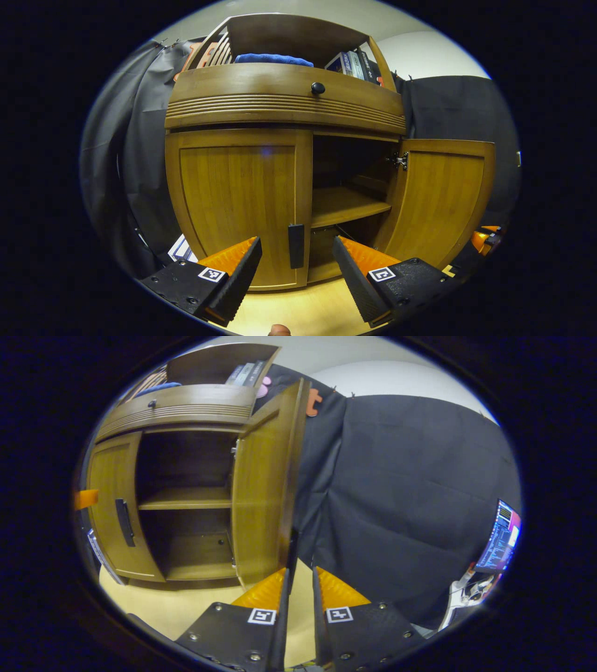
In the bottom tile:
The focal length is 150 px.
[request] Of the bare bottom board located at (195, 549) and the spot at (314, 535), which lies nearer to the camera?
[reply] That's the bare bottom board located at (195, 549).
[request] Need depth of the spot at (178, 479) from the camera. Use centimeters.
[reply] Somewhere near 48 cm.
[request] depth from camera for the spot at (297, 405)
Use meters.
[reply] It's about 0.09 m away.
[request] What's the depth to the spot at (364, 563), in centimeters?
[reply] Roughly 85 cm from the viewpoint.
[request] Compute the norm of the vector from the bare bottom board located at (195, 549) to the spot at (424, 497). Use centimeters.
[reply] About 115 cm, straight-line.
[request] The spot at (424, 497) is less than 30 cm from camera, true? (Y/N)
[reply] N.
